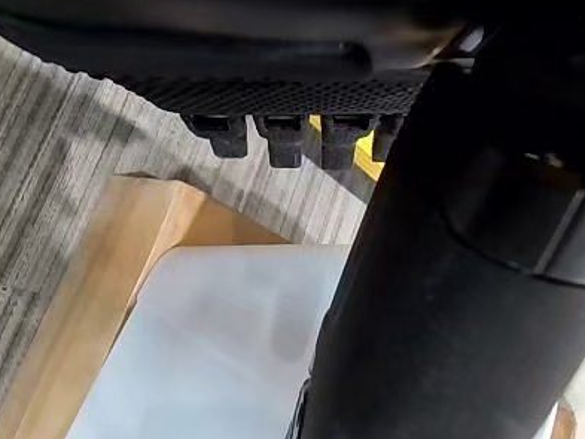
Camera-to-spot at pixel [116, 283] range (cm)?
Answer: 49.2 cm
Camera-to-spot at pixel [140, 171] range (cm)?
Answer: 64.6 cm
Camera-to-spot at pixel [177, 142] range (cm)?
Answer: 67.5 cm
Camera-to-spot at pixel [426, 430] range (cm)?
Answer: 7.7 cm
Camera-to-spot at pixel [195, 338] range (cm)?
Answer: 36.6 cm
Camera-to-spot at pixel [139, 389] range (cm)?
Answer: 39.0 cm
